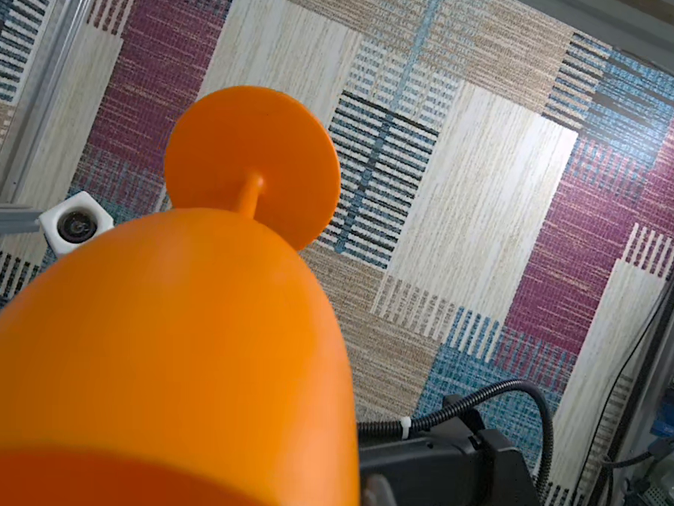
I want to know how far point (269, 161) is from the camera.
1) 0.179 metres
2) 0.293 metres
3) 0.479 metres
Answer:
1)
Based on this photo, what's the distance between point (487, 7) and point (615, 418)?
1) 0.138 metres
2) 0.064 metres
3) 0.635 metres
4) 0.296 metres
Answer:
3)
Report the depth value at point (552, 218).
1) 0.234 metres
2) 1.416 metres
3) 0.426 metres
4) 0.777 metres
Answer:
4)
